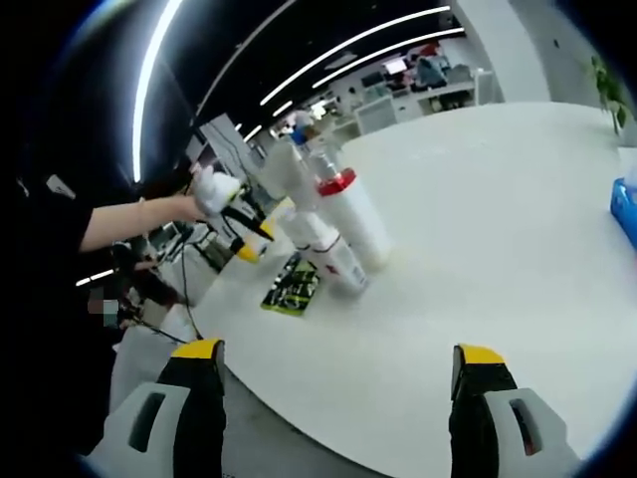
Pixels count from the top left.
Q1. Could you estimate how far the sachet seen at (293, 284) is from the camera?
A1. 33.6 centimetres

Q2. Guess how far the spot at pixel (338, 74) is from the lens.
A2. 369.6 centimetres

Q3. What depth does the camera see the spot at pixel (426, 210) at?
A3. 30.4 centimetres

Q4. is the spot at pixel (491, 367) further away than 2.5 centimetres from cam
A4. yep

